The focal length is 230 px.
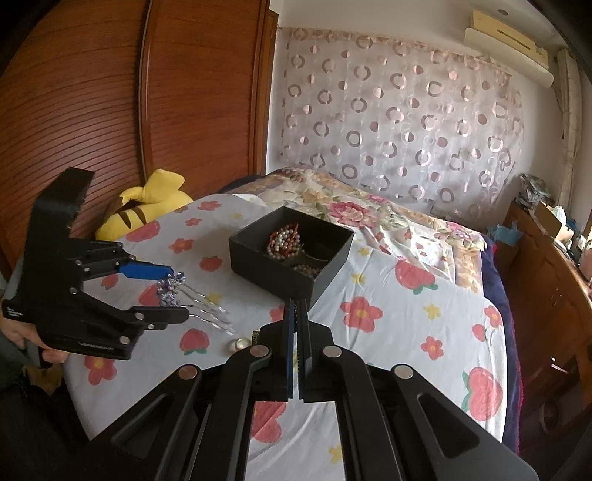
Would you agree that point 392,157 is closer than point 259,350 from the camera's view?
No

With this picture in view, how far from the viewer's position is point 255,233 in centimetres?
33.1

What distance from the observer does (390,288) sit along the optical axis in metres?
0.313

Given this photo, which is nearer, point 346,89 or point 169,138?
point 169,138

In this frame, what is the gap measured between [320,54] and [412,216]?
65.87 inches

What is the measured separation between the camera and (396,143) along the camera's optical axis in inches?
65.46

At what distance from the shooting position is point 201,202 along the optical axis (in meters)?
0.491

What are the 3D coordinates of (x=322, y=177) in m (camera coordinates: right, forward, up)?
(0.172, 1.398, 0.459)

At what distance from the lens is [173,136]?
0.785 meters

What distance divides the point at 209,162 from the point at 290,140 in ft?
4.287

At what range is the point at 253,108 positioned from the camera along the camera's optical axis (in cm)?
112.8

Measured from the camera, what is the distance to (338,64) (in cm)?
149.2

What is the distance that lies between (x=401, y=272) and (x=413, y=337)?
0.419 ft

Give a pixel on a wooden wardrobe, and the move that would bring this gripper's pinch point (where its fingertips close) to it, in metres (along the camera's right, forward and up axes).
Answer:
(130, 111), offset (-0.627, 0.443, 0.560)

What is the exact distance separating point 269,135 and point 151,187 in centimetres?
186.1

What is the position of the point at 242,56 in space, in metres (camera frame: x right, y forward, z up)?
(-0.281, 0.863, 1.023)

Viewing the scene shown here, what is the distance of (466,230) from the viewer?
3.427ft

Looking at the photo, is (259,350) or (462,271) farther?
(462,271)
